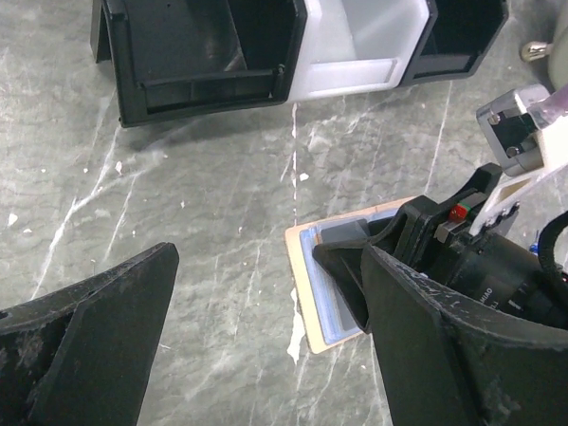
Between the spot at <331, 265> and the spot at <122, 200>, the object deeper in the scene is the spot at <331, 265>.
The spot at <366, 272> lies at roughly 14.5 cm from the camera.
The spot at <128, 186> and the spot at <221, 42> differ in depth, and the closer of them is the spot at <128, 186>.
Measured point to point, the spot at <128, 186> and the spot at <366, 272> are 17.6 cm apart.
